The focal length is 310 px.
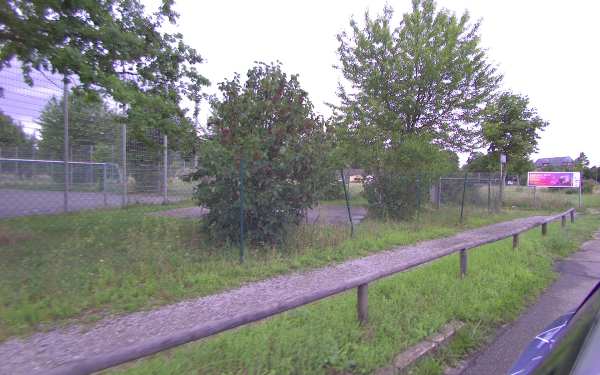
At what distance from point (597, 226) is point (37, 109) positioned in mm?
18984

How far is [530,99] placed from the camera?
18.3 meters

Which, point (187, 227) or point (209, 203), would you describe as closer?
point (209, 203)

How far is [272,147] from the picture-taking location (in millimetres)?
6380

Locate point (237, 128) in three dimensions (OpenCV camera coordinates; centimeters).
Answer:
(-127, -116, 672)

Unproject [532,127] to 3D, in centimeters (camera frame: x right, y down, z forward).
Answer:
(1426, -328, 1872)

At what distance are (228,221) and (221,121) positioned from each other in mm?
2404

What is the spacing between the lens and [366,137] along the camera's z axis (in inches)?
481

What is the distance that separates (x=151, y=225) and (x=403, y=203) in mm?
9315

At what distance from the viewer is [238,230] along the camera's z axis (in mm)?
6476

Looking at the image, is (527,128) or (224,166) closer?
(224,166)

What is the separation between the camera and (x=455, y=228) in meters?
9.72

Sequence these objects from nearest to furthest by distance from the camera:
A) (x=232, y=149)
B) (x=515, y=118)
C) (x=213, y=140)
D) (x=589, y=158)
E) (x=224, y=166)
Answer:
(x=224, y=166)
(x=232, y=149)
(x=213, y=140)
(x=515, y=118)
(x=589, y=158)

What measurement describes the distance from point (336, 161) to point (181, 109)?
41.1ft

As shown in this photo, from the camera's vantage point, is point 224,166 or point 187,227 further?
point 187,227

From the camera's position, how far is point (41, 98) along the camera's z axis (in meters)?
10.8

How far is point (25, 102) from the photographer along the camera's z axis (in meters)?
10.4

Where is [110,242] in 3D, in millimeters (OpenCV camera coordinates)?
(-3862, 1167, 6472)

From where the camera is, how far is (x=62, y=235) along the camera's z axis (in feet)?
24.0

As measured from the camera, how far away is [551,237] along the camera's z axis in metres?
7.47

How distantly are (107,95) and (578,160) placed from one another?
55.7 meters

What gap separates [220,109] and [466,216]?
933 centimetres

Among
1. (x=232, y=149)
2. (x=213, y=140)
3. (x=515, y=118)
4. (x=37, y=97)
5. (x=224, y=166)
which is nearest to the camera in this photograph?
(x=224, y=166)
